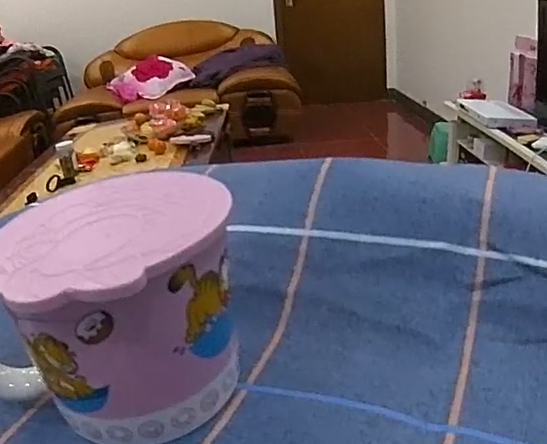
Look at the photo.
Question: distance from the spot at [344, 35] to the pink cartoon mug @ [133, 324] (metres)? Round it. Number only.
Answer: 4.25

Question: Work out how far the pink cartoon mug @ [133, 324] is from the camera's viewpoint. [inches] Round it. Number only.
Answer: 6

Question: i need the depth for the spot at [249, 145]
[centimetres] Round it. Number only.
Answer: 322

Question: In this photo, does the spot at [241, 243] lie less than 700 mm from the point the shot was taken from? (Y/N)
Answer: Y

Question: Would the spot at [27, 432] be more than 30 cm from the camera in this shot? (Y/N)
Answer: N

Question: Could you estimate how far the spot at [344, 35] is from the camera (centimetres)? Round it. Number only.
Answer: 405

